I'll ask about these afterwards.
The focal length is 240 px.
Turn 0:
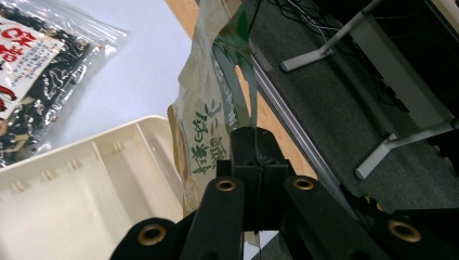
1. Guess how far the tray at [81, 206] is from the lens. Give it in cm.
26.3cm
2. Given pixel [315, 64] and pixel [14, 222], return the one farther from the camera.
pixel [315, 64]
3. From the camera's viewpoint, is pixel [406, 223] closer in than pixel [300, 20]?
yes
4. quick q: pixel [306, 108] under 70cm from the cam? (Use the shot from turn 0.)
no
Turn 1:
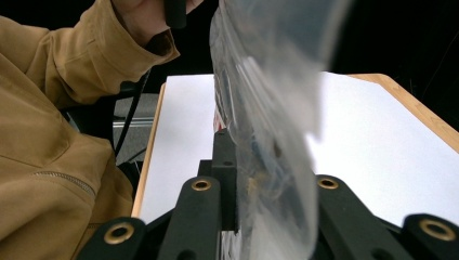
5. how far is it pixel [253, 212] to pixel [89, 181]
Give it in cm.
28.0cm
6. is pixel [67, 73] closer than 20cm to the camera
no
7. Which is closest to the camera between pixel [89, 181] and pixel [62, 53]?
pixel [89, 181]
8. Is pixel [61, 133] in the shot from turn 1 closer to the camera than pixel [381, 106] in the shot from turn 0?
yes
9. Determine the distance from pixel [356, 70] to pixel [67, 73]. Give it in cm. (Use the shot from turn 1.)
141.5cm
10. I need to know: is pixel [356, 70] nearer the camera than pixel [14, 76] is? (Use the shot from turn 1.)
no
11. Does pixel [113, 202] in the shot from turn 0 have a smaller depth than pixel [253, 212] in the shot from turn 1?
no
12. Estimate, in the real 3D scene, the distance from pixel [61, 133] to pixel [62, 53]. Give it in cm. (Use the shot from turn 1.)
12.7cm
